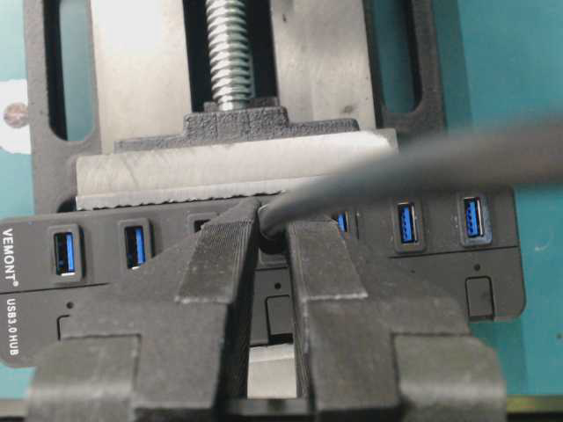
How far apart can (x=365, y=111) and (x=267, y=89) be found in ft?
0.147

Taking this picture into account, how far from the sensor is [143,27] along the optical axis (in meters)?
0.204

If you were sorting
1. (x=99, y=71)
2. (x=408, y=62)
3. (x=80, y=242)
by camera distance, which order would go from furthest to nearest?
(x=408, y=62)
(x=99, y=71)
(x=80, y=242)

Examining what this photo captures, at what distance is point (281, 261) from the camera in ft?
0.608

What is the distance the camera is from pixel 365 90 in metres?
0.206

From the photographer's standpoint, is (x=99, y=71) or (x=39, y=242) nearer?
(x=39, y=242)

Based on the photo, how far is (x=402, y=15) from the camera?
23.9 cm

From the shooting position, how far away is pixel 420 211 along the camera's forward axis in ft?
0.593

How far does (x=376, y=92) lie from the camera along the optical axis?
219 millimetres

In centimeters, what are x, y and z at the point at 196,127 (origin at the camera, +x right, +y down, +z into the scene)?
(-2.6, -2.9, 18.4)

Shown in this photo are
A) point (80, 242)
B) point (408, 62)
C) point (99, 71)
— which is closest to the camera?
point (80, 242)

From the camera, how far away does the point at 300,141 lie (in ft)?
0.590

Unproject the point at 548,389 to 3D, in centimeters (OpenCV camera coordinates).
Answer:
(11.2, 7.2, 23.6)

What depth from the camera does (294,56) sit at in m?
0.205

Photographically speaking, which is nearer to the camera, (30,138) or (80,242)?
(80,242)

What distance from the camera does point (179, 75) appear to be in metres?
0.204

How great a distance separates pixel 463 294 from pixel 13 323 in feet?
0.456

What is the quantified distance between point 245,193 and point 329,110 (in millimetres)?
50

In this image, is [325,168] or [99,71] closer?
[325,168]

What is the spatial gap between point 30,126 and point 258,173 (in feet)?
0.334

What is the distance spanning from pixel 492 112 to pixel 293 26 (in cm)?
9.3

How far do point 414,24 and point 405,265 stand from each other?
10.4cm

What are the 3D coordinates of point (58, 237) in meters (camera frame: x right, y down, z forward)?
(-0.067, 0.006, 0.175)
